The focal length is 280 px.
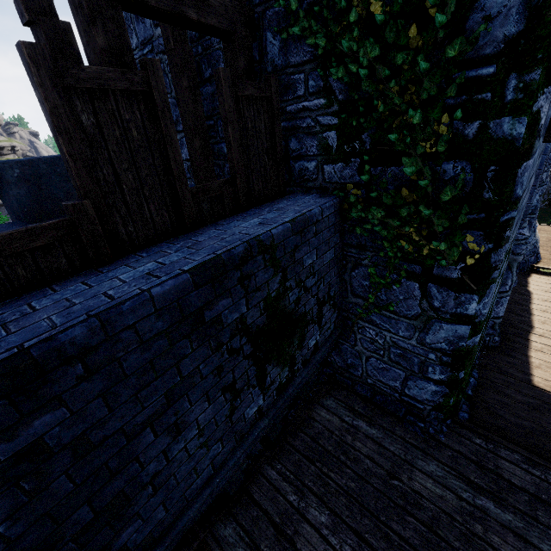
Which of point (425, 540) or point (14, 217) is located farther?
point (14, 217)

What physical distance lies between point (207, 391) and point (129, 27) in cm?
816

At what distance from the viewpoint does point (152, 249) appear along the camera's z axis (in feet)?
9.61

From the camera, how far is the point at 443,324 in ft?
13.4

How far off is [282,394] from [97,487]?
8.18 feet

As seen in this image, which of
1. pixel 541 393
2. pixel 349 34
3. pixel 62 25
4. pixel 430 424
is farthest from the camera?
pixel 541 393

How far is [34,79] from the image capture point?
6.64 ft

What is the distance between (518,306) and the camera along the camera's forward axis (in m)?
7.84

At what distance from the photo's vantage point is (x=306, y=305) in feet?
13.5

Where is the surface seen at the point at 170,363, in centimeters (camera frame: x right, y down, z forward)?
(-91, 76, 237)

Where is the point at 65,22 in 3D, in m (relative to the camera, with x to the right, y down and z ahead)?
(-2.69, -3.23, 3.52)

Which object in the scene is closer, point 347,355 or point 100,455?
point 100,455

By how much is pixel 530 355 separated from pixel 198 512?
7442 mm

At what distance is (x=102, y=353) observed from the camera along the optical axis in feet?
6.22

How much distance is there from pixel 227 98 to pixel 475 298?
13.6 feet

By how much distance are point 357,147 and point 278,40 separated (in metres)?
2.01

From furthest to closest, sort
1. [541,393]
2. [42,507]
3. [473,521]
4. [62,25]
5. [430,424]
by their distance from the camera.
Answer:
[541,393] → [430,424] → [473,521] → [62,25] → [42,507]

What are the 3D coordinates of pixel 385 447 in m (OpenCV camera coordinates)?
(1.88, 2.94, 4.71)

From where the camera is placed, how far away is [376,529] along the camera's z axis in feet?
12.3

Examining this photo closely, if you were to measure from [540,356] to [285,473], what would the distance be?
6208 millimetres

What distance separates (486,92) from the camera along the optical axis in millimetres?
2822

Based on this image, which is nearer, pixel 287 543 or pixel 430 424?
pixel 287 543

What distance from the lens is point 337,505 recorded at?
4.04 meters
